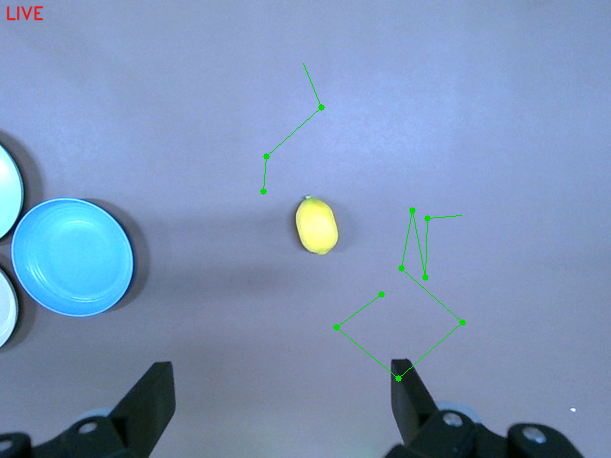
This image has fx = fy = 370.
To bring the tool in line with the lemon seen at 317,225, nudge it right.
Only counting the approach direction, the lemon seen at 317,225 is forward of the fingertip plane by 0.385 m.
